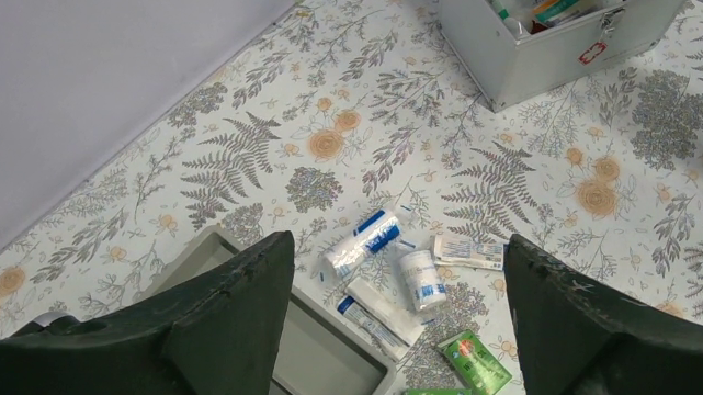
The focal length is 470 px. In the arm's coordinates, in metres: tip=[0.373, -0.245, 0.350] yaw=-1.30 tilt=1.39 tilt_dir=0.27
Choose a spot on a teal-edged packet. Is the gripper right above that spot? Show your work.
Teal-edged packet: pixel (486, 376)
Spot straight below the gripper: (399, 380)
Error right in the picture ≈ 0.078 m
Error up in the picture ≈ -0.001 m
Picture right, in the arm's axes = (cos(yaw), sin(yaw)) = (cos(-1.30), sin(-1.30)) = (0.267, -0.964)
Picture up, in the arm's axes = (-sin(yaw), cos(yaw)) = (0.964, 0.267)
Move = error right × picture right + error up × picture up = 0.078 × (0.267, -0.964) + (-0.001) × (0.964, 0.267) = (0.020, -0.075) m
Target = tip + move = (0.373, -0.245) + (0.020, -0.075) = (0.393, -0.320) m
Distance to move = √(0.020² + (-0.075)²) = 0.078 m
Lined up (within 0.02 m)? 0.078 ≥ 0.02, so no
